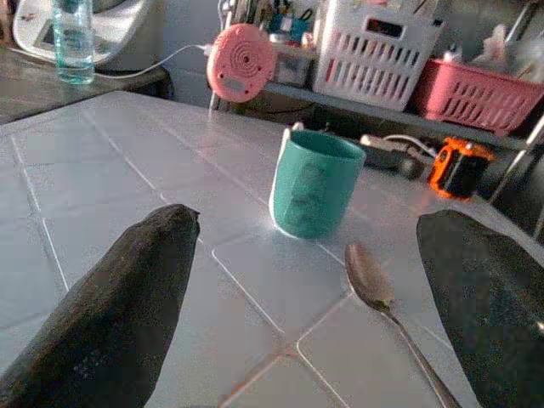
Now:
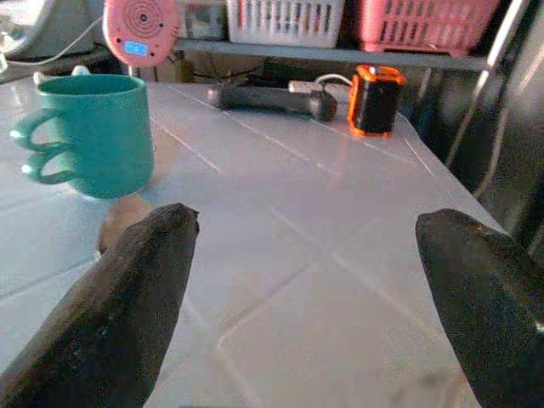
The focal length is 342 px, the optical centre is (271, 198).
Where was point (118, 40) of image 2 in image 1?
[221, 75]
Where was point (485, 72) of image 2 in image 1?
[522, 152]
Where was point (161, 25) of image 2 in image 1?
[259, 69]
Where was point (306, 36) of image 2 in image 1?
[382, 98]
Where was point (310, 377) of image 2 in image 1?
out of view
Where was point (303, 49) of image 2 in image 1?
[375, 108]
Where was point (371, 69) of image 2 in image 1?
[468, 145]
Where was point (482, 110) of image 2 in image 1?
[512, 181]
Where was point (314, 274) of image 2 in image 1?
hidden
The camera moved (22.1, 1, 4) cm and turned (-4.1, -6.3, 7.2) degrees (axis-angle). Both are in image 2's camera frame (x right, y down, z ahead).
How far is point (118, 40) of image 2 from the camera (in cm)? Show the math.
Match in image 1: (221, 75)
Lens distortion: small
Corrected for the turn = (221, 75) rotated by (4.1, 6.3, -7.2) degrees = (241, 53)
Parallax in x = 241 - 118 = 123 px
Pixels from centre = 241 - 271 = -30 px
Depth = (focal length * move right - pixels from centre * move ahead) / parallax = (342 * 22.1 - (-30) * 4) / 123 = (7558.2 - (-120)) / 123 = 7678.2 / 123 = 62.4 cm
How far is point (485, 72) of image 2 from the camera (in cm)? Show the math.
Match in image 1: (522, 152)
Lens distortion: small
Corrected for the turn = (522, 152) rotated by (4.1, 6.3, -7.2) degrees = (580, 84)
Parallax in x = 580 - 485 = 95 px
Pixels from centre = 580 - 271 = 309 px
Depth = (focal length * move right - pixels from centre * move ahead) / parallax = (342 * 22.1 - 309 * 4) / 95 = (7558.2 - 1236) / 95 = 6322.2 / 95 = 66.5 cm
